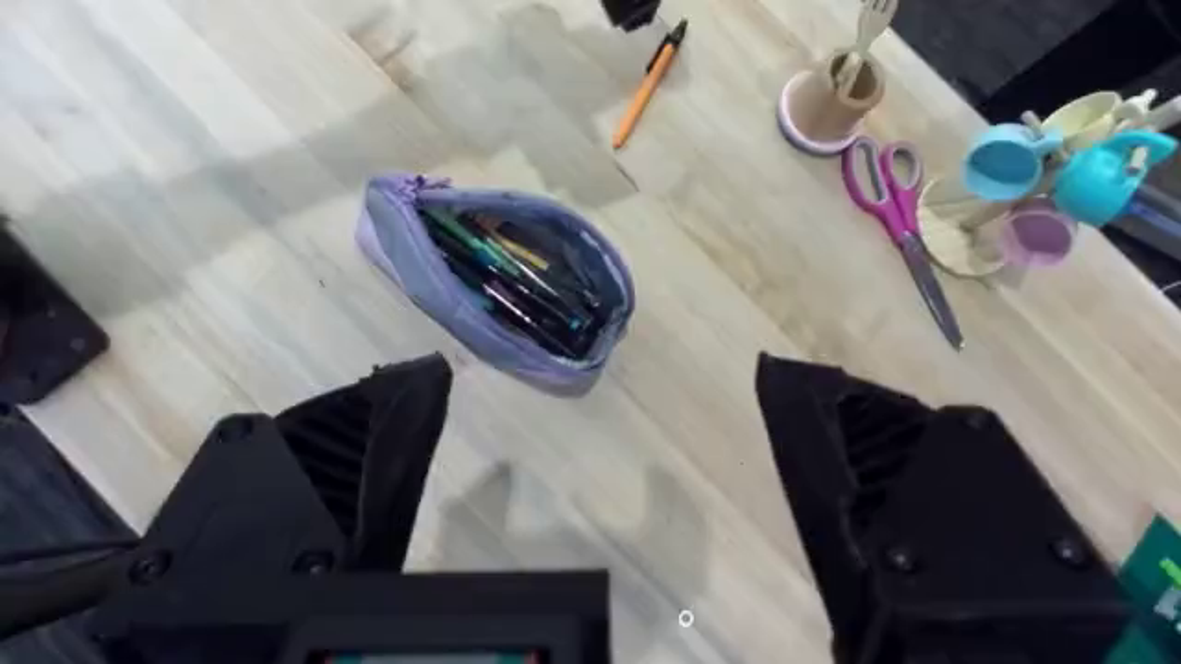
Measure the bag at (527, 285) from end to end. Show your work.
True span: about 20.8 cm
Edge pixels: (364, 204), (622, 333)
Span in pixels = sqrt((622 - 364)^2 + (333 - 204)^2) = 288 px
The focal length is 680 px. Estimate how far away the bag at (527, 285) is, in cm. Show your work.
Depth = focal length * true span / span in pixels = 680 * 20.8 / 288 = 49.1 cm
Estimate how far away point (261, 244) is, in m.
0.517
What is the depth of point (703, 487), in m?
0.533
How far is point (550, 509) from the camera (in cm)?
51.0
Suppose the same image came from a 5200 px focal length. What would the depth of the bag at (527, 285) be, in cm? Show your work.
Depth = focal length * true span / span in pixels = 5200 * 20.8 / 288 = 375.6 cm
